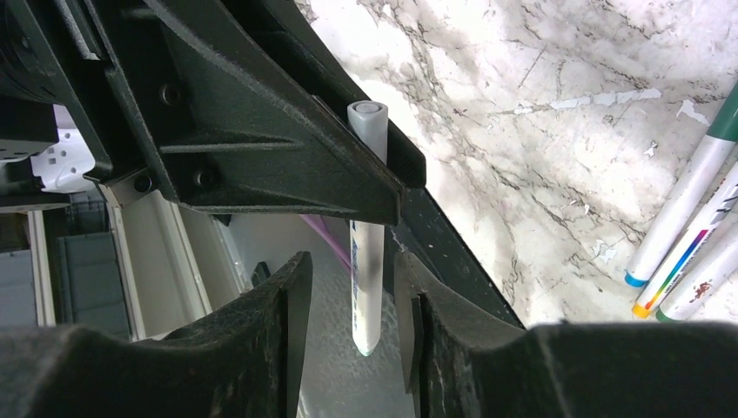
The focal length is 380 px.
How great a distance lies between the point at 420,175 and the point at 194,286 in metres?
2.20

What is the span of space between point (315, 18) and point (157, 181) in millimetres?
408

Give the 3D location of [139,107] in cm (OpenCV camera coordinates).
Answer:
(-6.9, -3.1, 11.2)

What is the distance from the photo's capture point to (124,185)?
0.12m

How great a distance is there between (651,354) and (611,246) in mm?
246

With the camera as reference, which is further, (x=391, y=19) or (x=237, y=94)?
(x=391, y=19)

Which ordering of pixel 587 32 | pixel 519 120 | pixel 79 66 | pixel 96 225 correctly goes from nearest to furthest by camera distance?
1. pixel 79 66
2. pixel 587 32
3. pixel 519 120
4. pixel 96 225

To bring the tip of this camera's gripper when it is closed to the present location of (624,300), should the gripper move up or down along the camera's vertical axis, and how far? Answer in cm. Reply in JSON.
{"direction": "down", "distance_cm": 3.9}

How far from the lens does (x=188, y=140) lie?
12.2 centimetres

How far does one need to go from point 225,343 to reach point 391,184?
63 mm

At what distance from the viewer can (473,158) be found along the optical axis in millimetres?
314

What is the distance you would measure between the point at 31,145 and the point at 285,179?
0.17 m

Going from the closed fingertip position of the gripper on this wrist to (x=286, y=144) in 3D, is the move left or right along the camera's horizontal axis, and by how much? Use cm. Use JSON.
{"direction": "left", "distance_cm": 1.9}

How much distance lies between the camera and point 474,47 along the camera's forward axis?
299mm

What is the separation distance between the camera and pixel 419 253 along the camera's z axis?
14.94 inches

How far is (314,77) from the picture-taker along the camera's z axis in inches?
4.73

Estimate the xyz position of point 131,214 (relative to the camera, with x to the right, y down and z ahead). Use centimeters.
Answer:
(-144.3, 1.8, 225.0)

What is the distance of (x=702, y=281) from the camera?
19.8cm

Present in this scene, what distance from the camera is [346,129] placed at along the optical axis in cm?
11.1

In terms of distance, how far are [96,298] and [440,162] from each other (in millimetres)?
1985

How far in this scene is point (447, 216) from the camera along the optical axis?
13.56 inches

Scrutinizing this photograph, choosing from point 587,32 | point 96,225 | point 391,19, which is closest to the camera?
point 587,32

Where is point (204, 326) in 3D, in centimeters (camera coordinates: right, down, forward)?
(-3.4, 2.3, 7.6)

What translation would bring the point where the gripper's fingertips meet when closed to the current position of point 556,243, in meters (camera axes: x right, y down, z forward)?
(0.139, 0.004, 0.119)

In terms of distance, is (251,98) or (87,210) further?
(87,210)

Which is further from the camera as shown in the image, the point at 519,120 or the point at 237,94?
the point at 519,120

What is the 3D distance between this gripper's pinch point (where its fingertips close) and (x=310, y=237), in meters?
0.41
